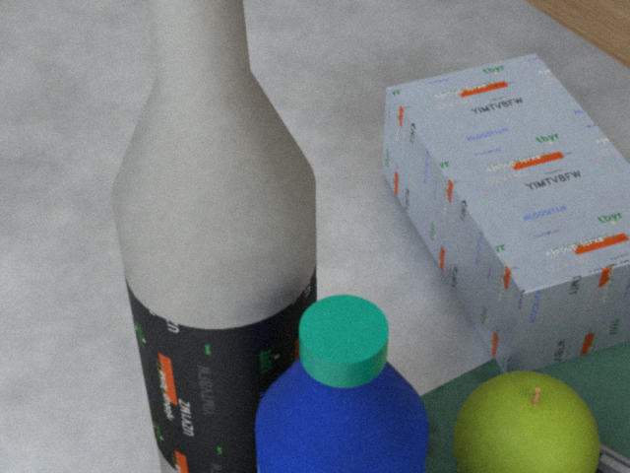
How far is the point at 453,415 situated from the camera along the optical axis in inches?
22.17

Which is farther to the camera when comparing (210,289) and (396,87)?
(396,87)

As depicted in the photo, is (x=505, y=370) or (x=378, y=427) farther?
(x=505, y=370)

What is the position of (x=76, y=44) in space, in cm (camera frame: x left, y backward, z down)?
(17.1, -79.0, -13.7)

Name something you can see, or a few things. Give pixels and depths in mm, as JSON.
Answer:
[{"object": "box", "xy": [516, 207], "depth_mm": 573}]

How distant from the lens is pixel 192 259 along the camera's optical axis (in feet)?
1.259

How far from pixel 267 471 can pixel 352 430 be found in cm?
4.2

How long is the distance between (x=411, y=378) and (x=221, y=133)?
252 millimetres

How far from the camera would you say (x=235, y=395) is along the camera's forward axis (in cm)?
43.9

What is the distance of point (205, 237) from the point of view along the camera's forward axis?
1.248 feet

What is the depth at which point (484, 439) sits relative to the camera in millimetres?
491

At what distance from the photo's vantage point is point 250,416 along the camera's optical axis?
1.480 ft

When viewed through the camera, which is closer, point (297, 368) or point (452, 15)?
point (297, 368)

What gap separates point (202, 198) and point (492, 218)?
0.232 m

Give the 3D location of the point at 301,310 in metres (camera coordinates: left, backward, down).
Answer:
(0.005, -0.429, 0.029)

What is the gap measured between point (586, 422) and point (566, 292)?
0.074 meters

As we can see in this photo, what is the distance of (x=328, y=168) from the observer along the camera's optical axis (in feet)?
2.283

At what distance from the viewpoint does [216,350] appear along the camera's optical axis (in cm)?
41.8
